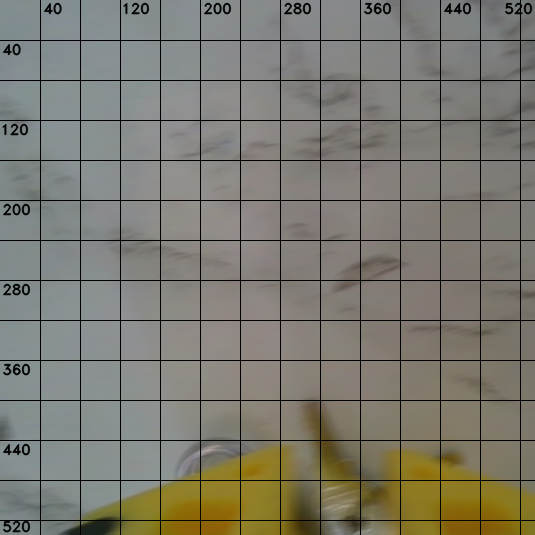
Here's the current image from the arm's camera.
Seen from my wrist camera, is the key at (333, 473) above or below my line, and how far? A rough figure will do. Down: 8 mm.
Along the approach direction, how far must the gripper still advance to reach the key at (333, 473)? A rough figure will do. 8 mm.
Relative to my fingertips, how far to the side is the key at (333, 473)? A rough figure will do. Left: 1 mm.
